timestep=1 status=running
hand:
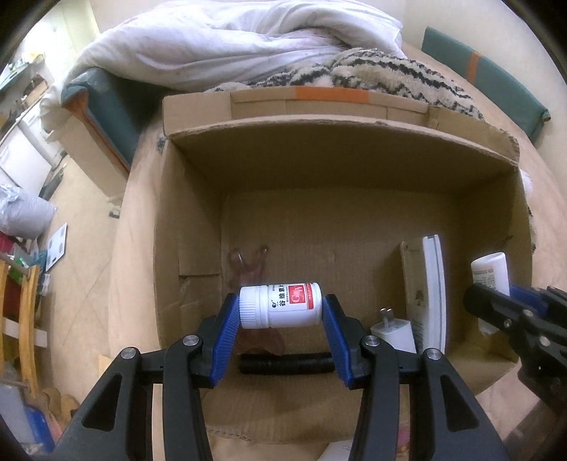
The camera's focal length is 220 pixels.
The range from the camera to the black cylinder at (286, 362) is 7 inches.
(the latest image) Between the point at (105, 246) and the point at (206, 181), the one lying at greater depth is the point at (105, 246).
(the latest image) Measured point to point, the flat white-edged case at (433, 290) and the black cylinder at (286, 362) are 6 inches apart.
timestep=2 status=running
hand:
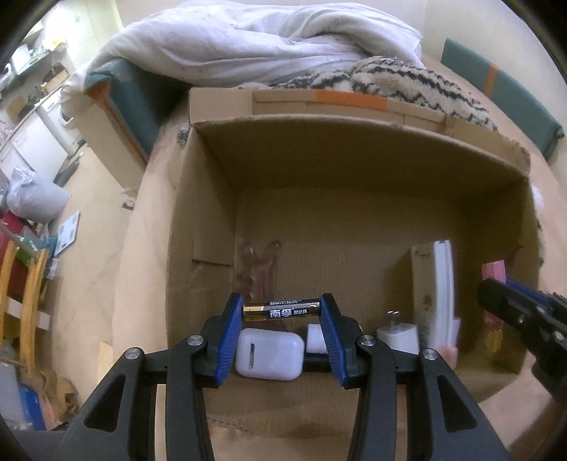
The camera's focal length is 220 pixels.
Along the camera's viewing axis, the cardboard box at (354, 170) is 6 inches out.
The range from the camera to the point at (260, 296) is 8 inches.
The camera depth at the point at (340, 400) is 5 inches.
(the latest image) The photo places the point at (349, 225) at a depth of 8 inches.
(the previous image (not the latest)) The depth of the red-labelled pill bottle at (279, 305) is 5 inches.
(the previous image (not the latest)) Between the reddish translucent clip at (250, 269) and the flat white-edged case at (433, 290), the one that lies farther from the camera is the reddish translucent clip.
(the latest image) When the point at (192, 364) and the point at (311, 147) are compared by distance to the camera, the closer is the point at (192, 364).
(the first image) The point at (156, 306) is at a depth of 4 inches.
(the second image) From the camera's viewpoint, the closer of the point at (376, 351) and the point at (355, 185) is the point at (376, 351).
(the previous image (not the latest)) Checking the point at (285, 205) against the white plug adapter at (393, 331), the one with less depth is the white plug adapter at (393, 331).
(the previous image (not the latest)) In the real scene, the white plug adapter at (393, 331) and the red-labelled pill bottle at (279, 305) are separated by 4 inches, point to point.
